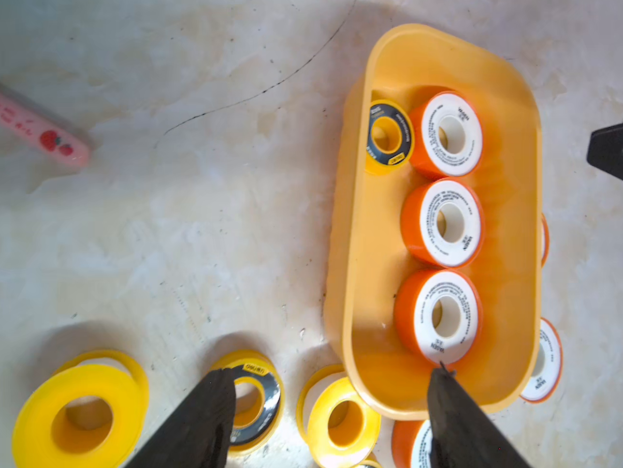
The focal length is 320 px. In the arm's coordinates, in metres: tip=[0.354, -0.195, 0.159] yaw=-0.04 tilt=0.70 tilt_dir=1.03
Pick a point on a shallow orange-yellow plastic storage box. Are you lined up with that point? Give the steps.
Shallow orange-yellow plastic storage box: pixel (421, 61)
Going straight down, the gripper lands at: (245, 312)
Error right in the image ≈ 0.122 m
Error up in the image ≈ 0.177 m
Image right, in the arm's axes = (cos(yaw), sin(yaw)) = (cos(-0.04), sin(-0.04)) = (0.999, -0.040)
Image up, in the arm's axes = (-sin(yaw), cos(yaw)) = (0.040, 0.999)
Move = error right * image right + error up * image up = 0.122 * (0.999, -0.040) + 0.177 * (0.040, 0.999) = (0.129, 0.172) m
New position = tip + move = (0.354, -0.195) + (0.129, 0.172) = (0.483, -0.023) m
Length of the move = sqrt(0.129^2 + 0.172^2) = 0.215 m
Lined up (within 0.02 m)? 0.215 >= 0.02, so no
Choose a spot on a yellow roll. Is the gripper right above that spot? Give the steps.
Yellow roll: pixel (64, 454)
Going straight down, the gripper lands at: (245, 312)
Error right in the image ≈ -0.093 m
Error up in the image ≈ -0.056 m
Image right, in the arm's axes = (cos(yaw), sin(yaw)) = (cos(-0.04), sin(-0.04)) = (0.999, -0.040)
Image up, in the arm's axes = (-sin(yaw), cos(yaw)) = (0.040, 0.999)
Move = error right * image right + error up * image up = -0.093 * (0.999, -0.040) + (-0.056) * (0.040, 0.999) = (-0.095, -0.052) m
New position = tip + move = (0.354, -0.195) + (-0.095, -0.052) = (0.259, -0.247) m
Length of the move = sqrt((-0.095)^2 + (-0.052)^2) = 0.108 m
Lined up (within 0.02 m)? 0.108 >= 0.02, so no
